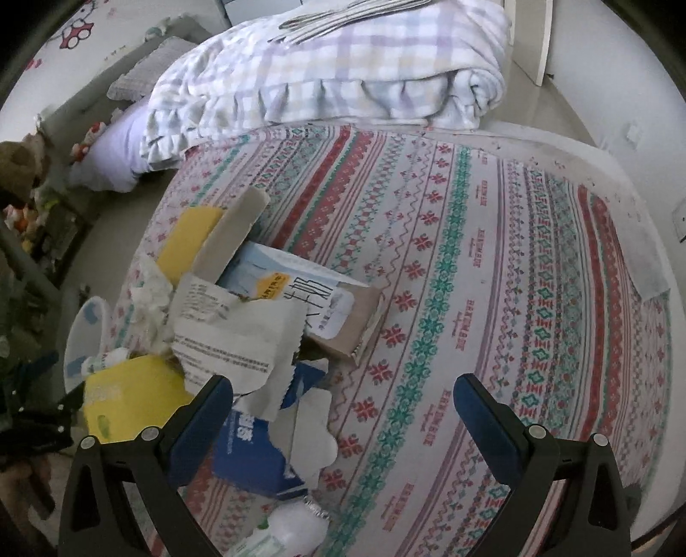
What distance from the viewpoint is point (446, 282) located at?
19.6cm

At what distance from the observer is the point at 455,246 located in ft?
0.680

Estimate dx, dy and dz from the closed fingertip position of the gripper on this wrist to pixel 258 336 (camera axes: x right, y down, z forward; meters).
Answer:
(-0.049, -0.017, 0.013)

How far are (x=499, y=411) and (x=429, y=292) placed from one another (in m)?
0.131

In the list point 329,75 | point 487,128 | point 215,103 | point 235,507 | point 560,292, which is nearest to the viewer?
point 235,507

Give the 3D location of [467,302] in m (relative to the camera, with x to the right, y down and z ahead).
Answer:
(0.093, 0.001, 0.187)

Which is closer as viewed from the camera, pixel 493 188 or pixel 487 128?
pixel 493 188

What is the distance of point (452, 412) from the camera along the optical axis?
159mm

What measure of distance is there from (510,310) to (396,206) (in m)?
0.138

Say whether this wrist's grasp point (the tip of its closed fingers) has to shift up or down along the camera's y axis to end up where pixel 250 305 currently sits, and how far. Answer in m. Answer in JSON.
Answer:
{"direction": "up", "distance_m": 0.034}

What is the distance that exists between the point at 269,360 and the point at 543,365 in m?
0.194

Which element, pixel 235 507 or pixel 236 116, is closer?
pixel 235 507

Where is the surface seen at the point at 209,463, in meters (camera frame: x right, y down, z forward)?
(-0.111, 0.133, 0.166)

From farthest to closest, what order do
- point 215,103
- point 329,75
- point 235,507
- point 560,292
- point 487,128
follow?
1. point 215,103
2. point 487,128
3. point 329,75
4. point 560,292
5. point 235,507

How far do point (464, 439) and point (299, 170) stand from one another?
0.308 metres

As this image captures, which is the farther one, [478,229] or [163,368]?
[478,229]

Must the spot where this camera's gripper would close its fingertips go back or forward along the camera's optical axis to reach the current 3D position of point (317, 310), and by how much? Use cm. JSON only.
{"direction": "forward", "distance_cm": 3.5}

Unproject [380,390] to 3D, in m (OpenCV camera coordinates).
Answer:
(0.025, 0.062, 0.174)

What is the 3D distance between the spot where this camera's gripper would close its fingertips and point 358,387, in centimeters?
5.4

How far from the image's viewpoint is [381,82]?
21.1cm

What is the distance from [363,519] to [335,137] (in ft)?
1.291

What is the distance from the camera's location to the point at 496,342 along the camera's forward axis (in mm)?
171

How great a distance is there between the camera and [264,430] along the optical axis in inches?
5.58

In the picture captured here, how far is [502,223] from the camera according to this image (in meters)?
0.207

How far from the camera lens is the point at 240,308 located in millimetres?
154

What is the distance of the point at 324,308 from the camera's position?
16.5 cm

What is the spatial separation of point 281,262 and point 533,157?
0.321 m
